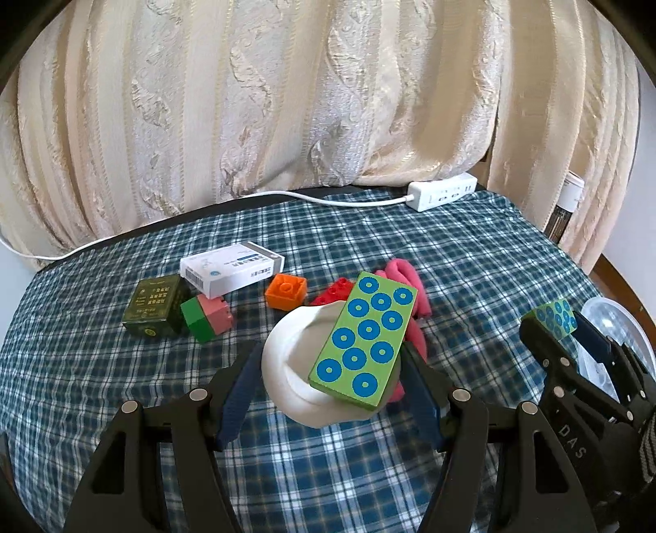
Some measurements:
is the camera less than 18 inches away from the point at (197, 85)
Yes
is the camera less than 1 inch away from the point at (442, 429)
No
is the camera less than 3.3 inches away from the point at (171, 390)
No
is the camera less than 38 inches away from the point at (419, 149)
Yes
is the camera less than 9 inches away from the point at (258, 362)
Yes
